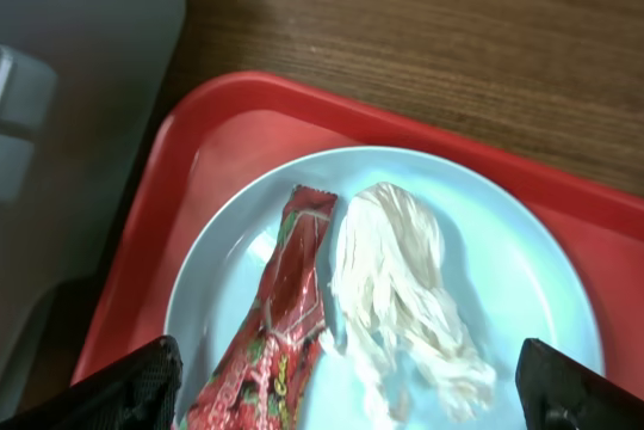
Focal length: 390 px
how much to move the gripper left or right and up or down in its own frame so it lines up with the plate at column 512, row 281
right: 2.7 inches and down: 0.9 inches

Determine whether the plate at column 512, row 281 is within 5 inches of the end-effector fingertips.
yes

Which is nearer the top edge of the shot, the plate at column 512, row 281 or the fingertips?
the plate at column 512, row 281

